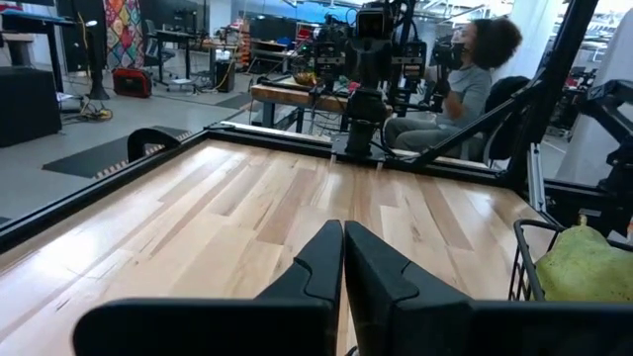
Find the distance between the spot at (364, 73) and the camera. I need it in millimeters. 554 millimeters.
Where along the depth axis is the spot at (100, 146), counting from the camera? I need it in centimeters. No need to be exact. 282 centimeters.
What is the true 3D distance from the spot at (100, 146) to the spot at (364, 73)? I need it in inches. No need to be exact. 120 inches.
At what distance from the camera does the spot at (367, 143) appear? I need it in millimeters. 747 millimeters.
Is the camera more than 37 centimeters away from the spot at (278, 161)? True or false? True.
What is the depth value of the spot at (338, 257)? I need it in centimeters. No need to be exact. 8 centimeters.
